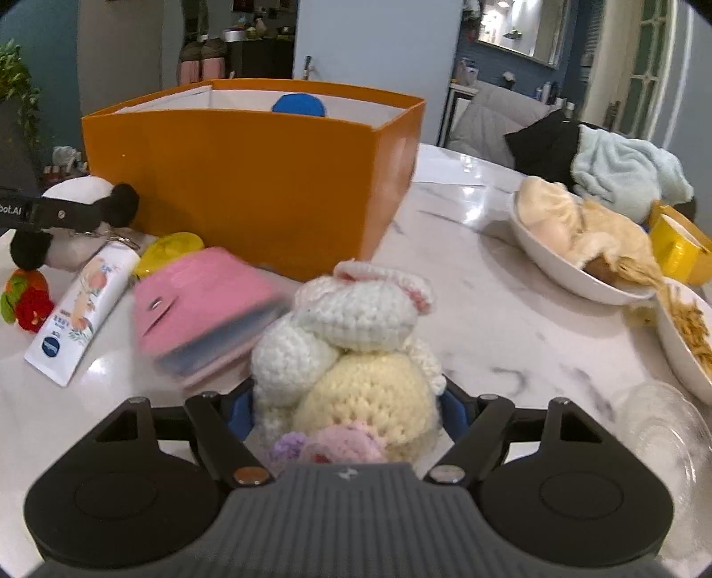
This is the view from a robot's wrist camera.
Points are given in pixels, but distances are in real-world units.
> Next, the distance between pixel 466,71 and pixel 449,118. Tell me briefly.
Taking depth into account, pixel 466,71 and pixel 449,118 are 0.44m apart.
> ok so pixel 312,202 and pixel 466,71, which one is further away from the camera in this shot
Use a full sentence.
In this photo, of pixel 312,202 and pixel 466,71, the more distant one is pixel 466,71.
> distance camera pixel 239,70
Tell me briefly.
In this image, the depth of pixel 239,70 is roughly 2.26m.
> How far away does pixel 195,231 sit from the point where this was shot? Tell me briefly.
The z-distance from the camera to pixel 195,231 is 0.24m.
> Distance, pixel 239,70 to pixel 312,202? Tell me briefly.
A string stretched from pixel 239,70 to pixel 312,202 would measure 2.99m.
